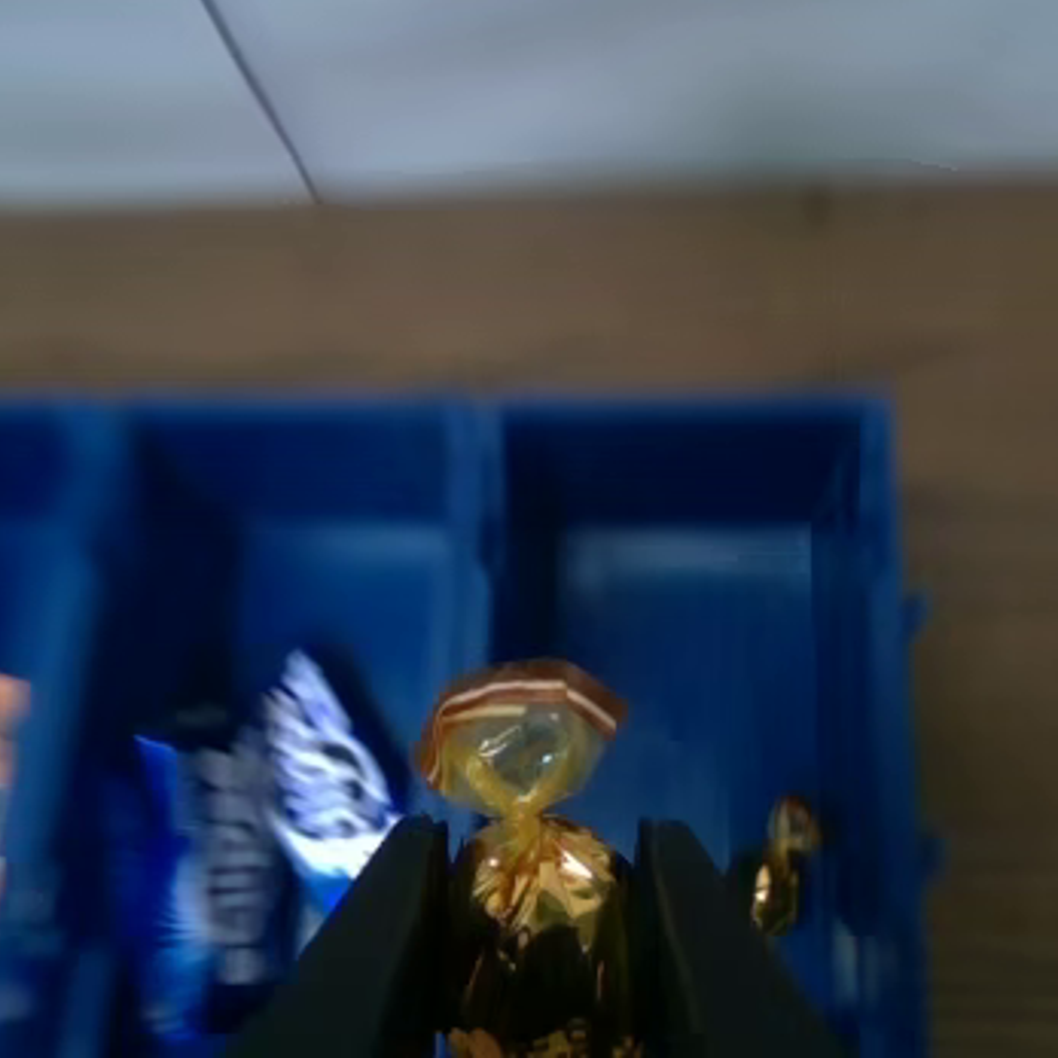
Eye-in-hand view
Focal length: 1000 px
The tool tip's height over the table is 20.1 cm.
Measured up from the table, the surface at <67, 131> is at 4.1 cm.
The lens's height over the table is 30.4 cm.
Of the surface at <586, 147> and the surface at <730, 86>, the surface at <730, 86> is higher.
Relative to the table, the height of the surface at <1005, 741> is 0.0 cm.
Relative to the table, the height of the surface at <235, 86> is 5.9 cm.
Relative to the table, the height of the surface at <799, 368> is 0.0 cm.
